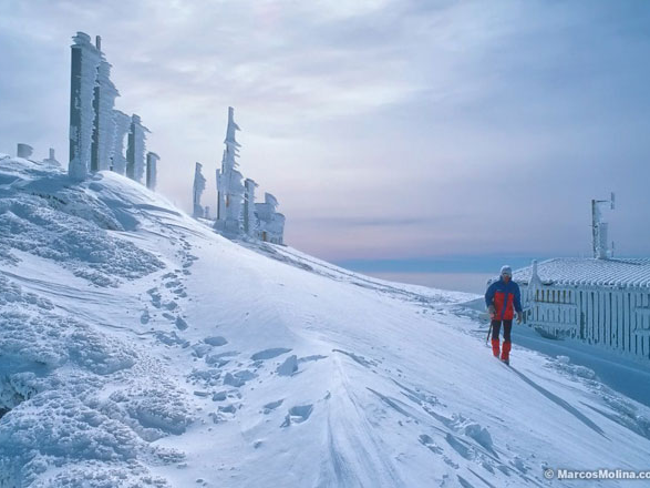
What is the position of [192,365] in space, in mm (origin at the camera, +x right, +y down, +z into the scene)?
(-1827, 1665, 6373)

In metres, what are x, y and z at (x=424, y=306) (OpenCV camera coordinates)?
(3.69, 2.33, 17.52)

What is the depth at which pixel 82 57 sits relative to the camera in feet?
49.8

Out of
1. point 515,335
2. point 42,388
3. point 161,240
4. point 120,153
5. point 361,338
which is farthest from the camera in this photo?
point 120,153

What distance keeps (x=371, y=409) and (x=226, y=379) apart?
203cm

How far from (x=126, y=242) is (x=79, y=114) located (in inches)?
277

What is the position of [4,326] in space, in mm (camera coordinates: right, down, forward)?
(-4075, 1051, 5831)

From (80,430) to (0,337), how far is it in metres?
2.20

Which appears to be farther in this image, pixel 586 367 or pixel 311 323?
pixel 586 367

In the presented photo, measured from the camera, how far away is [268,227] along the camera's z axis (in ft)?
113

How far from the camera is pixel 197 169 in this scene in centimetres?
3799

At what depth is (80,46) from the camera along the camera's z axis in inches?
595

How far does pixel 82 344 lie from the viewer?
19.1 ft

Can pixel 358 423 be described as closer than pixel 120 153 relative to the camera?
Yes

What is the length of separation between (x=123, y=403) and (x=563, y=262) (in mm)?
20980

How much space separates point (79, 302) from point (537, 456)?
6956 millimetres

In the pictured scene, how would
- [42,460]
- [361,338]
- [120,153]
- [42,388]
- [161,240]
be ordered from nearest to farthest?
[42,460] → [42,388] → [361,338] → [161,240] → [120,153]

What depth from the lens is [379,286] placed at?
877 inches

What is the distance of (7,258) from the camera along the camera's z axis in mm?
8187

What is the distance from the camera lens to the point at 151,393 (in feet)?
17.2

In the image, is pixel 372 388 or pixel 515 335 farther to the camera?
pixel 515 335

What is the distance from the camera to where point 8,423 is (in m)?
4.46

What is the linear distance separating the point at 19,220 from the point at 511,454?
1006 centimetres
